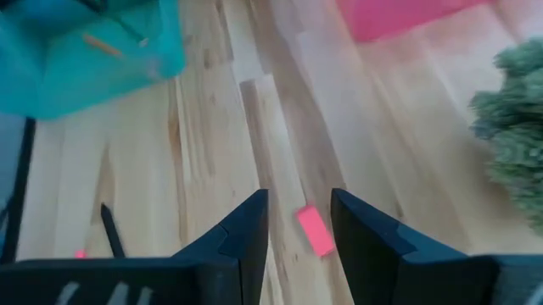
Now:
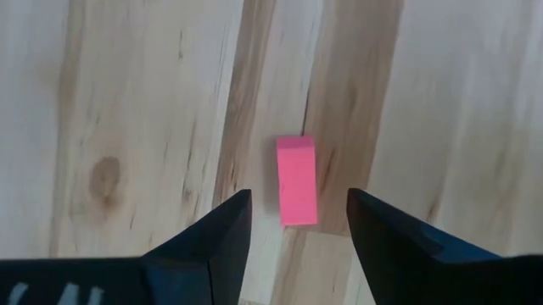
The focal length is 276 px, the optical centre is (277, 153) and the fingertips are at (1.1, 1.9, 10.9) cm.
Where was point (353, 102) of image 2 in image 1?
[324, 175]
